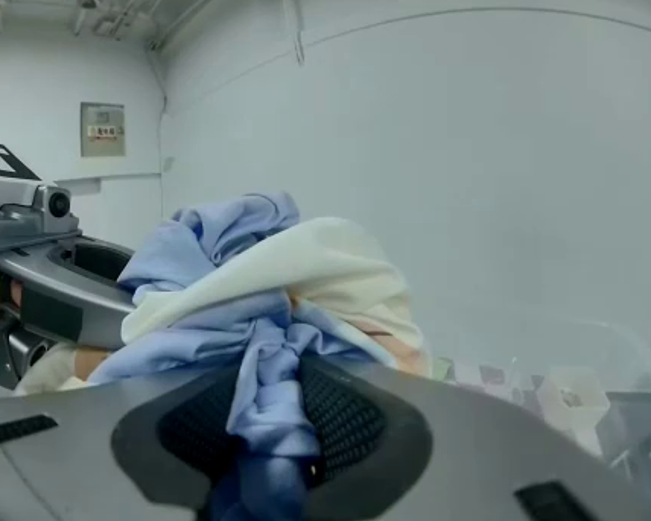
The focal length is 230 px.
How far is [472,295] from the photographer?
3.852ft

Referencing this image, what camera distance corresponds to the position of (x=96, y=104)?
45.86 inches

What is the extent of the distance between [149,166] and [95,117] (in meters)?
0.747

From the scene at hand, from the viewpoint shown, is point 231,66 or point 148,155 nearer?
point 231,66

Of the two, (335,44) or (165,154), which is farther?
(165,154)

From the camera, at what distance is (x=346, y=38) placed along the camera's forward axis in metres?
1.006

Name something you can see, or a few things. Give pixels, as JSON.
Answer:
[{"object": "translucent plastic basket", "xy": [642, 372]}]

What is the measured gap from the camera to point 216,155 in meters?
1.618

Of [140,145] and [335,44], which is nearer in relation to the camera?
[335,44]

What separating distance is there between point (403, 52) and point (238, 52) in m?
1.241

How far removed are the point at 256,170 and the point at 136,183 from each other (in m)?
1.433

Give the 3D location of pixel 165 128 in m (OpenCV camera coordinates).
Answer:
(-1.652, -1.410, 1.805)

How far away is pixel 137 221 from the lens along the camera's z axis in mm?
1842

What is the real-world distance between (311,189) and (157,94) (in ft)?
6.977

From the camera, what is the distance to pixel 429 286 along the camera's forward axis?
1.259 m

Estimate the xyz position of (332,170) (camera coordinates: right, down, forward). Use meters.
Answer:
(0.052, -0.524, 1.296)

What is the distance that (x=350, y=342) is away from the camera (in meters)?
0.108

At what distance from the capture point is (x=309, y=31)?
1056 millimetres
